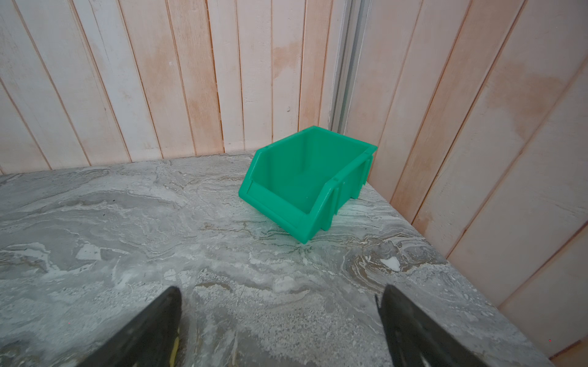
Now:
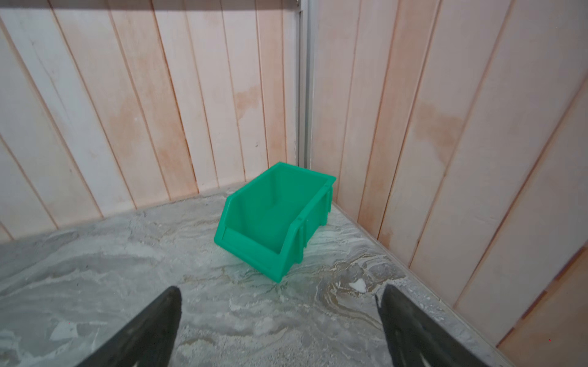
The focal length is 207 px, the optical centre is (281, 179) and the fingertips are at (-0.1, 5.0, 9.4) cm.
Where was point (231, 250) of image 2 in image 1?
[256, 205]
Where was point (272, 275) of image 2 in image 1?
[298, 235]
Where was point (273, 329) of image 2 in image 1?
[293, 289]
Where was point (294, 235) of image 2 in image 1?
[328, 196]
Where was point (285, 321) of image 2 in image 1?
[308, 284]
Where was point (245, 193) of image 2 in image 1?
[275, 149]
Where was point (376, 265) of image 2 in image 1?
[413, 247]
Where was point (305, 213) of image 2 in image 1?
[342, 174]
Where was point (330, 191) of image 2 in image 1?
[370, 160]
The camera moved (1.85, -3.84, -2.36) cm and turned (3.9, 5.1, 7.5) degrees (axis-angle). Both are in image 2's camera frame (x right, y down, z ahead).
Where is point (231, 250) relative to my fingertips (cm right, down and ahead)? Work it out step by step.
Same point in image 1: (256, 205)
Lens distortion: small, but non-square pixels can throw off triangulation
Depth ≈ 29.4 cm
Right of the camera ≈ -7.0 cm
Down from the camera ≈ 9.5 cm
Offset = (right, down, depth) - fingertips = (-7.0, 9.5, 29.4) - (-0.1, 5.0, 9.4) = (-6.9, 4.5, 20.0) cm
Between the fingers? no
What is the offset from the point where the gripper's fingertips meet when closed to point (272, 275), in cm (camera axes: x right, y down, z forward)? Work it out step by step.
Same point in image 1: (298, 235)
Lens distortion: small, but non-square pixels can throw off triangulation
Depth ≈ 25.7 cm
Right of the camera ≈ -1.1 cm
Down from the camera ≈ 11.2 cm
Offset = (right, down, depth) - fingertips = (-1.1, 11.2, 25.7) - (-0.1, 5.0, 9.4) = (-1.0, 6.2, 16.3) cm
Between the fingers? no
